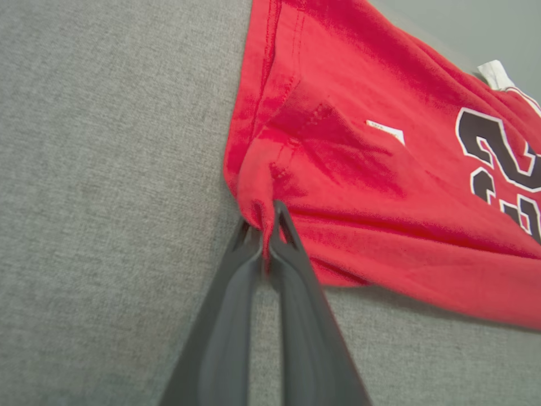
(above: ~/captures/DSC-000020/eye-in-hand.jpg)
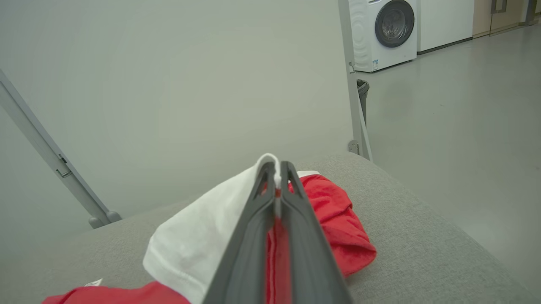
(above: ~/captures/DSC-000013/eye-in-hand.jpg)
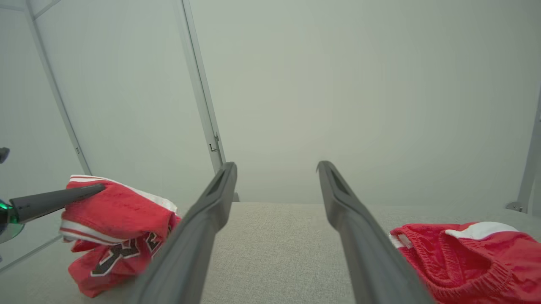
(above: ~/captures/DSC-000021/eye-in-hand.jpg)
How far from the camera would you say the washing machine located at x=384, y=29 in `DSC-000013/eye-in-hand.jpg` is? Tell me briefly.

Roughly 2184 mm from the viewpoint.

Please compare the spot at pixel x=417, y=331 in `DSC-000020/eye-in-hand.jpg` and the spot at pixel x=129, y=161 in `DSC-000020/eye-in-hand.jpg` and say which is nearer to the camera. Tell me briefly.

Closer: the spot at pixel x=129, y=161 in `DSC-000020/eye-in-hand.jpg`

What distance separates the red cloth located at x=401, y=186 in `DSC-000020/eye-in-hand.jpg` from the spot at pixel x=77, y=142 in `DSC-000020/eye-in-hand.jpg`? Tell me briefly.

~148 mm

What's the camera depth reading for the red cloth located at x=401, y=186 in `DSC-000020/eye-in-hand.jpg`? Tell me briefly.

Roughly 145 mm from the viewpoint.

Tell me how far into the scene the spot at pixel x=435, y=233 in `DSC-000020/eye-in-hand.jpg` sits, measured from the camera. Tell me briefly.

Close to 145 mm.

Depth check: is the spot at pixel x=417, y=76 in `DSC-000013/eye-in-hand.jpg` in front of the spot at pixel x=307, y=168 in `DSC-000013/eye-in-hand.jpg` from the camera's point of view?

No

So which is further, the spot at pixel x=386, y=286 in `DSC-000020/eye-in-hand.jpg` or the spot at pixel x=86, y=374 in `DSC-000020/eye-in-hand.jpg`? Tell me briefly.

The spot at pixel x=386, y=286 in `DSC-000020/eye-in-hand.jpg` is farther.

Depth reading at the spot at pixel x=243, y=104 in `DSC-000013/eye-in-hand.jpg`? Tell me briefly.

620 mm, roughly.

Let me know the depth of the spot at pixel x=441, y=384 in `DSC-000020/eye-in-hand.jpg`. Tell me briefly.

The spot at pixel x=441, y=384 in `DSC-000020/eye-in-hand.jpg` sits about 128 mm away.

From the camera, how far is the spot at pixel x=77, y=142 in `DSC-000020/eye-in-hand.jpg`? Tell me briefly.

I'd estimate 96 mm.

